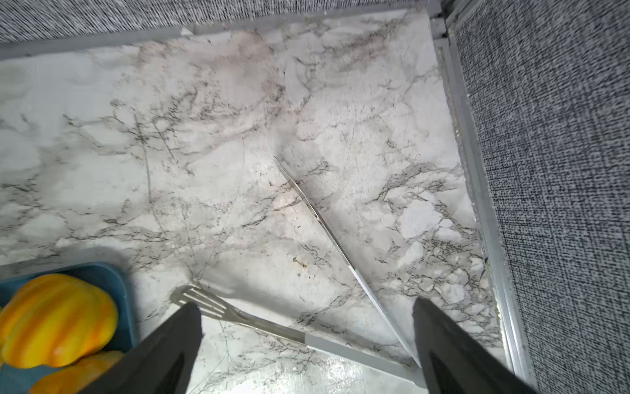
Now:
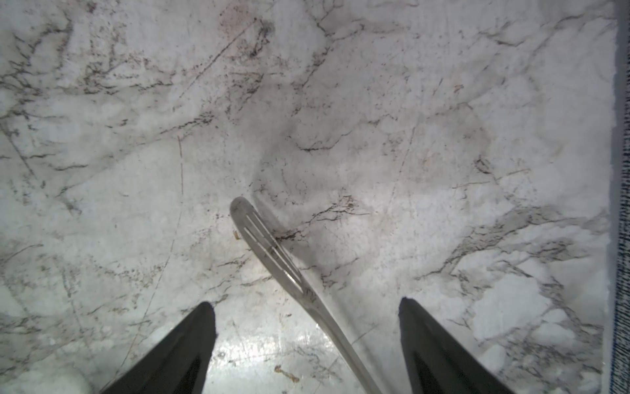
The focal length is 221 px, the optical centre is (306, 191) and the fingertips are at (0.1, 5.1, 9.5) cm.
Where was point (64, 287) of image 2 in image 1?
[182, 214]
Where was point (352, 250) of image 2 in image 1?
[329, 189]
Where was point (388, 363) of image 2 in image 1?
[356, 254]
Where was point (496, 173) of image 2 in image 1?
[398, 147]
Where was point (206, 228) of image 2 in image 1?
[255, 180]
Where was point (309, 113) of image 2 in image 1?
[303, 123]
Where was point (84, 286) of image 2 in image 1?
[192, 213]
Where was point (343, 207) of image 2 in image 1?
[323, 167]
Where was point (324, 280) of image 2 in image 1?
[316, 206]
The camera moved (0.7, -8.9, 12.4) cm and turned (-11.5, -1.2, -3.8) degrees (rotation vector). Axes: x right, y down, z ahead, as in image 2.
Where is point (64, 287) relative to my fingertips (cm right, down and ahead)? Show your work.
In image 1: (182, 214)
Lens distortion: small
Without the rotation = (182, 214) rotated by (11.5, 1.2, 3.8) degrees = (188, 161)
Parallax in y = 161 - 287 = -126 px
Pixels from centre = 161 - 191 = -30 px
Depth = (focal length × move down - pixels from centre × move ahead) / parallax = (221 × (-8.9) - (-30) × 12.4) / (-126) = (-1966.9 - (-372)) / (-126) = -1594.9 / (-126) = 12.7 cm
Right of the camera ≈ -14.0 cm
Down from the camera ≈ 5.2 cm
Offset = (right, down, depth) - fingertips = (-14.0, 5.2, 12.7) - (0.1, 5.1, 9.5) = (-14.1, 0.1, 3.2) cm
If I closed now, would that point be between the fingertips? no
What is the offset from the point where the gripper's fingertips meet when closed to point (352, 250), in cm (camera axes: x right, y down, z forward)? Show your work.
In image 1: (329, 189)
Lens distortion: small
Without the rotation = (329, 189) rotated by (11.5, 1.2, 3.8) degrees = (336, 146)
Parallax in y = 146 - 250 = -104 px
Pixels from centre = 146 - 191 = -45 px
Depth = (focal length × move down - pixels from centre × move ahead) / parallax = (221 × (-8.9) - (-45) × 12.4) / (-104) = (-1966.9 - (-558)) / (-104) = -1408.9 / (-104) = 13.5 cm
Right of the camera ≈ 2.8 cm
Down from the camera ≈ 3.4 cm
Offset = (right, down, depth) - fingertips = (2.8, 3.4, 13.5) - (0.1, 5.1, 9.5) = (2.7, -1.7, 4.0) cm
If I closed now, would that point be between the fingertips? no
